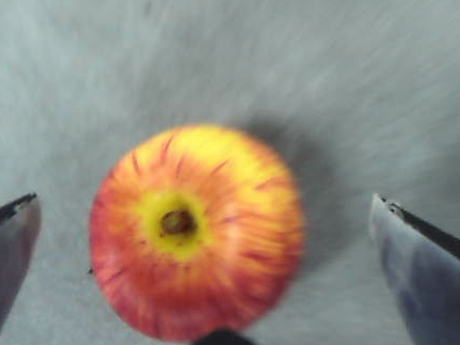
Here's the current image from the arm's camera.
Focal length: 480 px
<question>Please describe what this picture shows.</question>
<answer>A red and yellow apple rests on a grey surface between the jaws of a gripper.</answer>
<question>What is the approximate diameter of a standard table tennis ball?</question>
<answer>A standard table tennis ball is approximately 40 millimetres in diameter.</answer>
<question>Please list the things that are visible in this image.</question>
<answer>Apple, gripper jaws, grey surface</answer>
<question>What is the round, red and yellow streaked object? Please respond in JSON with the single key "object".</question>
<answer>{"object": "apple"}</answer>
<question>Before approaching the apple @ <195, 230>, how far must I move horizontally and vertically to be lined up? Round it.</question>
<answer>1 cm to the left / 1 cm down</answer>
